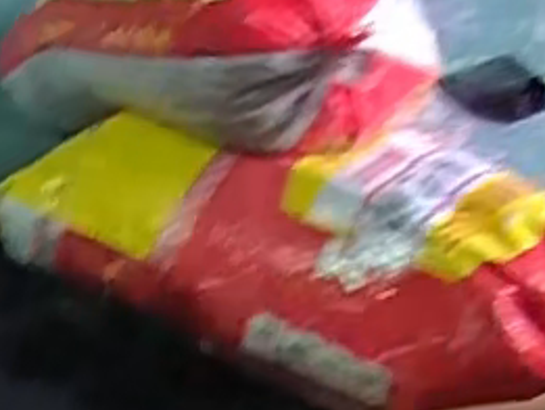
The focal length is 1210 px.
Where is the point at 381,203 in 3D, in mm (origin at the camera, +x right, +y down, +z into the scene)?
(92, -1, 1023)

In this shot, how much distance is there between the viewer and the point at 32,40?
131.3 centimetres

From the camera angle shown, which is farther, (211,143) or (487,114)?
(487,114)

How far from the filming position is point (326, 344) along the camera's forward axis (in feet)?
3.293

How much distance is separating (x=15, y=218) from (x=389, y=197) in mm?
379

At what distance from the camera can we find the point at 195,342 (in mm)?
1068

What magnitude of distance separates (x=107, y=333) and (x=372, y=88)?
318mm

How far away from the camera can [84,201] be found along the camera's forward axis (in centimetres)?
116.5

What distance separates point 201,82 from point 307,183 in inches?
5.09

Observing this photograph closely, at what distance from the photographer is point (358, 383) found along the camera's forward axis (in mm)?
993

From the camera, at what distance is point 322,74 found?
1.037m

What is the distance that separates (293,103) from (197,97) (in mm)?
91

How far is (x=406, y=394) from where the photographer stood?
38.77 inches

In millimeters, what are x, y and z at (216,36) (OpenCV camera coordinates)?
(-48, -142, 1031)

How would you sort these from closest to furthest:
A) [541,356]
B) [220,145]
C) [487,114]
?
[541,356] < [220,145] < [487,114]

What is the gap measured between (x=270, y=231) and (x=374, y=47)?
182mm

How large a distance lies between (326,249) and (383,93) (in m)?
0.144

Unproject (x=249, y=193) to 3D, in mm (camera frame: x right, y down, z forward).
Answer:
(-20, -10, 1080)

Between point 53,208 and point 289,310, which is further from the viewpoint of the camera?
point 53,208

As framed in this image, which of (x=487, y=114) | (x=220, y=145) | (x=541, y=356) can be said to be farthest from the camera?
(x=487, y=114)

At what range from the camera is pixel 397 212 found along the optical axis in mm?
1013

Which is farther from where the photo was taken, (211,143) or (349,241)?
(211,143)

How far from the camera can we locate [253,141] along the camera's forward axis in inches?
42.48
